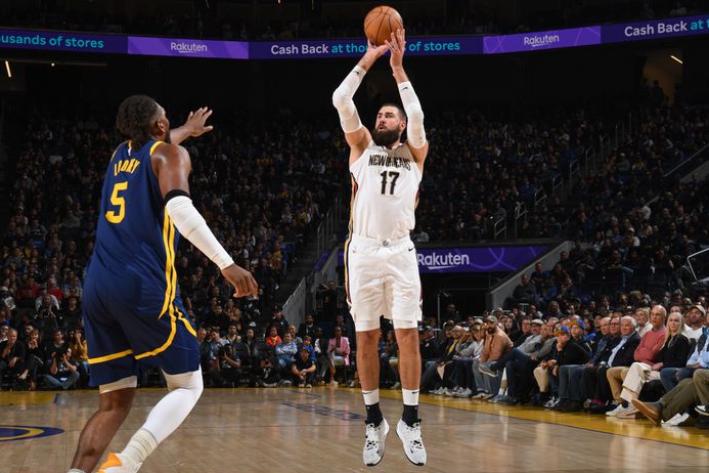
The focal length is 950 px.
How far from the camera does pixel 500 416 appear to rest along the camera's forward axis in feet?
34.6

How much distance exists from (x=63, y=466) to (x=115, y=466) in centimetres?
232

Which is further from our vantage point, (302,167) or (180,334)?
(302,167)

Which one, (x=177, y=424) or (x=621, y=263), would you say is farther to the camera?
(x=621, y=263)

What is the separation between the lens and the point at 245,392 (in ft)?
51.9

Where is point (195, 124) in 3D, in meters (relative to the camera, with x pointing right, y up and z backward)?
(-0.87, 0.61, -5.19)

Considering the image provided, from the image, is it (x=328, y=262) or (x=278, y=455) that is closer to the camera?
(x=278, y=455)

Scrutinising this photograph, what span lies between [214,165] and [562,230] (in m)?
10.2

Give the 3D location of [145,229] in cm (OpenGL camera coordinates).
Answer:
(-94, 3, -425)

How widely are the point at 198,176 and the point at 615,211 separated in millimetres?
11527

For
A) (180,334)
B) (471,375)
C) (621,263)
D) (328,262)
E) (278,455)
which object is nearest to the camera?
(180,334)

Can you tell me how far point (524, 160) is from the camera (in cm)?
2763

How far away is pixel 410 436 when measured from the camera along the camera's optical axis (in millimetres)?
5564

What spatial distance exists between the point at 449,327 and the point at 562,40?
15.3m

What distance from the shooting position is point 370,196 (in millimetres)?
5715

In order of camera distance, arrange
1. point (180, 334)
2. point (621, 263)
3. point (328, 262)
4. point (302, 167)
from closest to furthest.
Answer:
point (180, 334), point (621, 263), point (328, 262), point (302, 167)

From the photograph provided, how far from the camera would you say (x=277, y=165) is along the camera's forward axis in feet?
92.3

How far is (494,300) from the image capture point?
68.8 feet

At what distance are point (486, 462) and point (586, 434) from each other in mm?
2511

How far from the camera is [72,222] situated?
76.7ft

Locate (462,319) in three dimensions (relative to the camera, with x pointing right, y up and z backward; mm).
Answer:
(2757, -2120, -24027)

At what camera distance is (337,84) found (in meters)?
32.7

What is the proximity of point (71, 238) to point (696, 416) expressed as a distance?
670 inches
